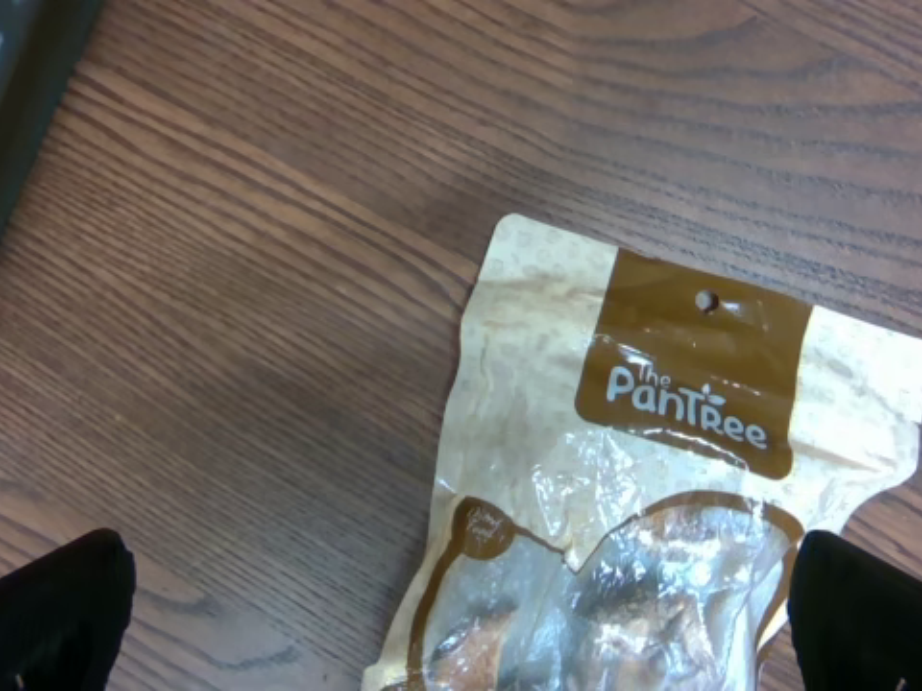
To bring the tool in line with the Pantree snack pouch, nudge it right.
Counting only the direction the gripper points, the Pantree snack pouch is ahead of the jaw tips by 0.099 meters.
